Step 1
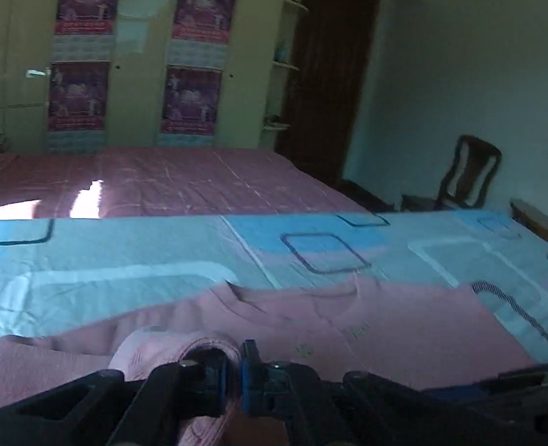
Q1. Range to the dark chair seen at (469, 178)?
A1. 2.42 meters

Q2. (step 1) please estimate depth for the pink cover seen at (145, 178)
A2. 1.31 meters

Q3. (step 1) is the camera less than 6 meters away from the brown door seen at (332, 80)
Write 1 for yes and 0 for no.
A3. 1

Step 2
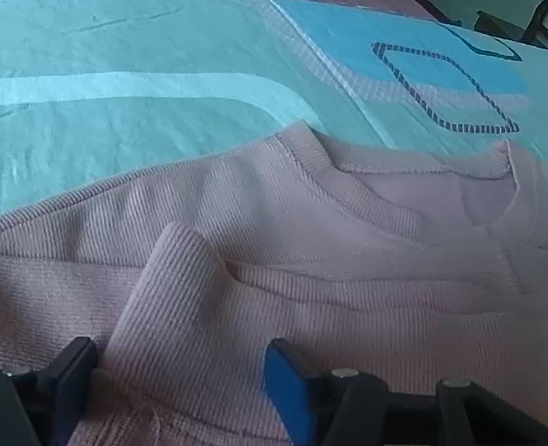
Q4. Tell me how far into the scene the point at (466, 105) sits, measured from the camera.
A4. 0.38 meters

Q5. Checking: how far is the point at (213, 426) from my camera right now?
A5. 0.14 meters

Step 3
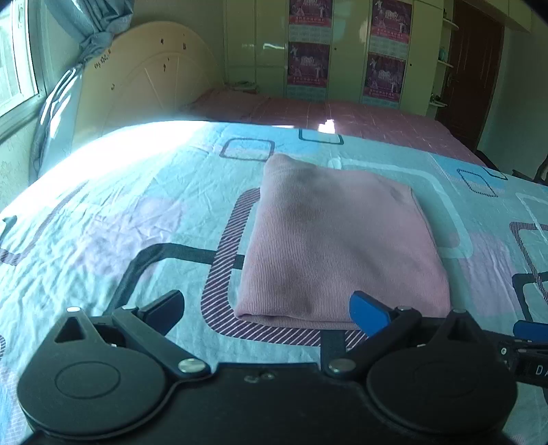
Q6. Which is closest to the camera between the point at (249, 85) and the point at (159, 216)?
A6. the point at (159, 216)

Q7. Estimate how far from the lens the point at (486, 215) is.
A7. 0.40 meters

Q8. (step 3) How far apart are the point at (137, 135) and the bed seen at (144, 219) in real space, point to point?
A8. 0.38 meters

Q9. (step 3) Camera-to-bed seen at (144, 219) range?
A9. 0.36 meters

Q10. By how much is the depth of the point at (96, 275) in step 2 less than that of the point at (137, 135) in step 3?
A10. 0.42 meters

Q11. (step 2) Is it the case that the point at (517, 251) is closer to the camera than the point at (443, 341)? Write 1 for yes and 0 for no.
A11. 0

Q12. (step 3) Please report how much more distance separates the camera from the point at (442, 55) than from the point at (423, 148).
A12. 0.64 meters

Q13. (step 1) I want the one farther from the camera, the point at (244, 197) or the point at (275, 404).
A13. the point at (244, 197)

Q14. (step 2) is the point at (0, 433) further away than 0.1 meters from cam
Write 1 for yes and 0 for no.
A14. 0

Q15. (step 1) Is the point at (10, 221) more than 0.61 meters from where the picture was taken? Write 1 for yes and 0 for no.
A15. 0

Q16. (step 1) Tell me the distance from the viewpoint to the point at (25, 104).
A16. 1.84 meters

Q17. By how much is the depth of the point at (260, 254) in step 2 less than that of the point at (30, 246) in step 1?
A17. 0.16 meters

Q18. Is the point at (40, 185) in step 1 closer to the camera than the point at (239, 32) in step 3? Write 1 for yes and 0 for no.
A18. 1

